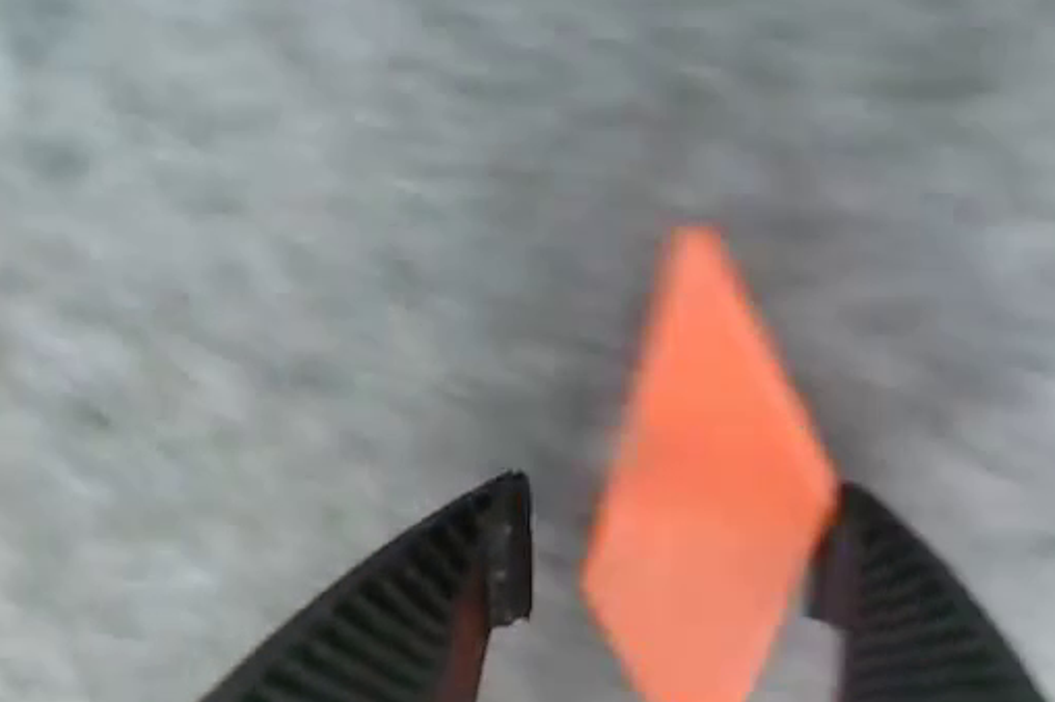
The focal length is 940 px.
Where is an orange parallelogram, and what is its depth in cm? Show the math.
Pixel: (715, 514)
Edge pixels: (607, 485), (816, 540)
Size in the image = √((816 − 607)² + (540 − 485)²) = 216 px
Real size ≈ 2.7 cm
Distance = focal length × real size ÷ size in the image = 940 × 2.7 ÷ 216 = 11.8 cm
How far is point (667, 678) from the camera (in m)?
0.129
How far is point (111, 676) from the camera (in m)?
0.142
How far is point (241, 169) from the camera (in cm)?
11.4
